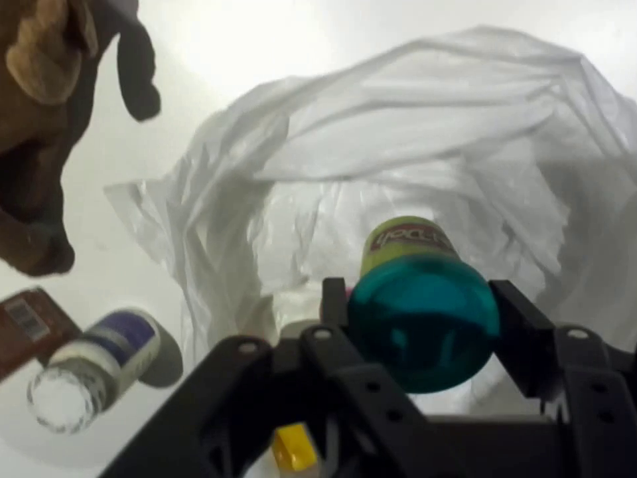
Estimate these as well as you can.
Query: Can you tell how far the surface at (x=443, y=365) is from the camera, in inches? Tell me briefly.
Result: Relative to the camera, the surface at (x=443, y=365) sits at a depth of 6.2 inches.
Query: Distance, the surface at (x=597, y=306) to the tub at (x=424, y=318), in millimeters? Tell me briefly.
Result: The real-world distance between the surface at (x=597, y=306) and the tub at (x=424, y=318) is approximately 183 millimeters.
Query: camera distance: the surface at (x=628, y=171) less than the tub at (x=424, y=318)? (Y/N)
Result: N
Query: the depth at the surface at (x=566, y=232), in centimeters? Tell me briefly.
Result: The distance between the lens and the surface at (x=566, y=232) is 29.3 centimeters.
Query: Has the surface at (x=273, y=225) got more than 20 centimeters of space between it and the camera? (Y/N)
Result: Y
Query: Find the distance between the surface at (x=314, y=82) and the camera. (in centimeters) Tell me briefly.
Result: Measured from the camera, the surface at (x=314, y=82) is 24.8 centimeters away.
